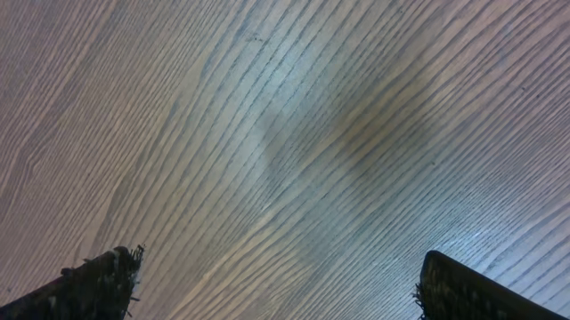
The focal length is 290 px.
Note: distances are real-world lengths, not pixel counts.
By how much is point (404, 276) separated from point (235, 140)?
7.50 inches

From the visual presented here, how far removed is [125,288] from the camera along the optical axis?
0.09 metres

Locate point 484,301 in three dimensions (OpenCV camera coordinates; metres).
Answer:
(0.047, 0.033, 0.066)

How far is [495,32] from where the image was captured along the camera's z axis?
8.05 inches

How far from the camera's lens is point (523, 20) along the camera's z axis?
200 millimetres

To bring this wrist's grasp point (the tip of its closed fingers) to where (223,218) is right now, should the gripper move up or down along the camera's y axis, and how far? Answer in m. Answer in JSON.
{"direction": "down", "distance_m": 0.020}

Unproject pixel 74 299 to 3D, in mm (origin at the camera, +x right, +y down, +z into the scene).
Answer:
(-50, 34, 68)

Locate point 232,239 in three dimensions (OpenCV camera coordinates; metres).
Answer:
(-0.047, 0.076, 0.271)

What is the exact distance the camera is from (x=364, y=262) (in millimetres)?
255

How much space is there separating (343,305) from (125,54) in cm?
30.0

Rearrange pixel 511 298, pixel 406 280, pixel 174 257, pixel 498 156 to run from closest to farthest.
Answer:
1. pixel 511 298
2. pixel 498 156
3. pixel 406 280
4. pixel 174 257

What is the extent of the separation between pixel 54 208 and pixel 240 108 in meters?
0.23

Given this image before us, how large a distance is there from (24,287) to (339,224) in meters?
0.36

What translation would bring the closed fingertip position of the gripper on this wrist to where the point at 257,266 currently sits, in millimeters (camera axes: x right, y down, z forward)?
(-23, 67, 178)

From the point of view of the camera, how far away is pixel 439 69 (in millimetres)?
215

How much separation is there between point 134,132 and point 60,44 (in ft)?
0.34

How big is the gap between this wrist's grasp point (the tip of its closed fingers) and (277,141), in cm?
15.8

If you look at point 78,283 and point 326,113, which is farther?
point 326,113

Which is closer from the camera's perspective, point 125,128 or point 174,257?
point 125,128

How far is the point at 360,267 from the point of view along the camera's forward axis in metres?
0.26

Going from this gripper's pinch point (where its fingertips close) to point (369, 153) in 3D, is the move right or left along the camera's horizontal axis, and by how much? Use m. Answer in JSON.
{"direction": "right", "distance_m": 0.071}

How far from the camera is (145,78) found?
0.828ft

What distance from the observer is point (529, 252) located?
23.1cm

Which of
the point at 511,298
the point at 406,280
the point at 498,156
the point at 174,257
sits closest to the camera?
the point at 511,298

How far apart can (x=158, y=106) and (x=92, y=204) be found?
0.418ft

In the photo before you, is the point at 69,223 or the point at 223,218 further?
the point at 69,223

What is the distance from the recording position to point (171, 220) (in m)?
0.28
